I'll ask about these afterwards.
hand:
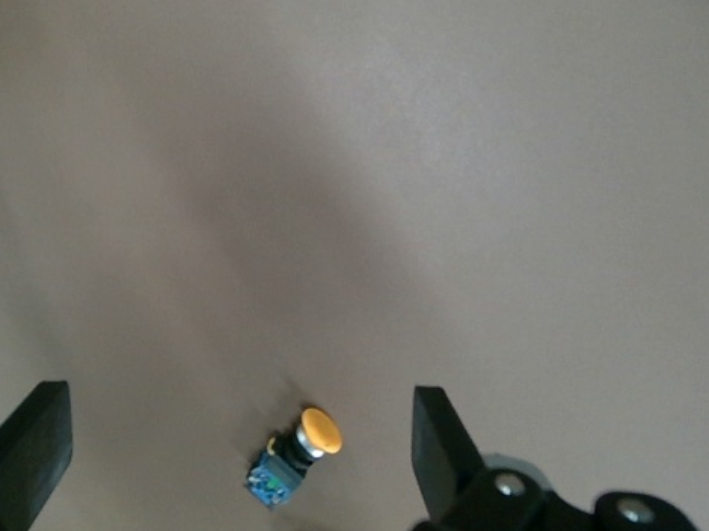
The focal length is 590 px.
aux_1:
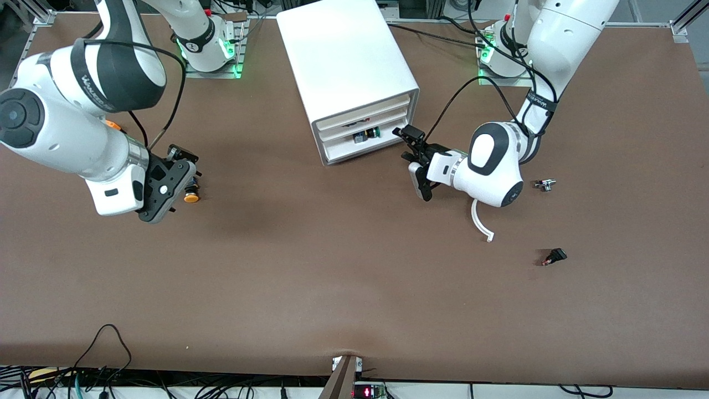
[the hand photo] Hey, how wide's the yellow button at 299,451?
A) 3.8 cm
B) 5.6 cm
A) 3.8 cm
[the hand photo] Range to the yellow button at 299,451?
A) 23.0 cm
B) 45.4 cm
B) 45.4 cm
